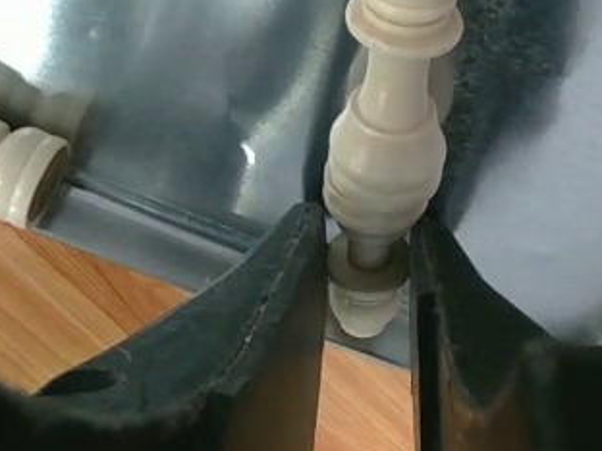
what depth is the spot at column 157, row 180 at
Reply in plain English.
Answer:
Along the camera's viewing axis, the spot at column 157, row 180 is 6.2 inches out.
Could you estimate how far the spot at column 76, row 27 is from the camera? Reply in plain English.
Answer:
The photo places the spot at column 76, row 27 at a depth of 5.4 inches.
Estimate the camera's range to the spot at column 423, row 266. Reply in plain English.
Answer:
The estimated depth of the spot at column 423, row 266 from the camera is 4.4 inches.
